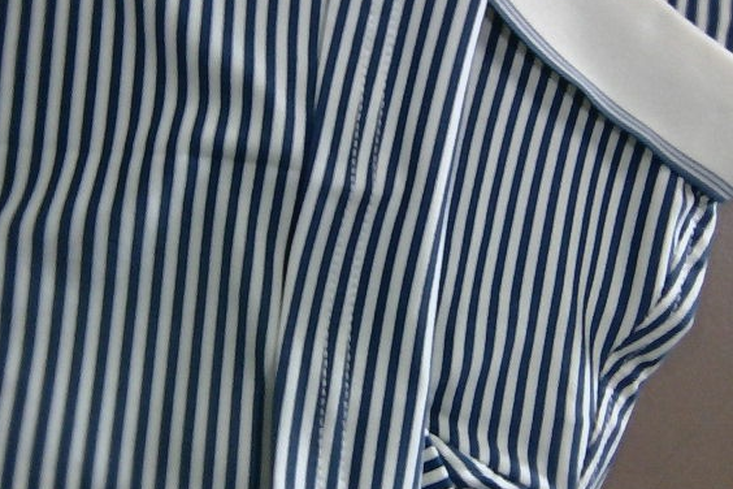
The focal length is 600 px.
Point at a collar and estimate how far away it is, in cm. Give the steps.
Location: (646, 68)
Edge pixels: (586, 94), (673, 8)
Apparent size = √((673 − 586)² + (94 − 8)²) = 122 px
Real size ≈ 4.0 cm
Depth = focal length × real size / apparent size = 600 × 4.0 / 122 = 19.7 cm
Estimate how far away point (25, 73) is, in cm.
16.4
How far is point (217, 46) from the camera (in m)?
0.170
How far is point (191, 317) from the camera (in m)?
0.170
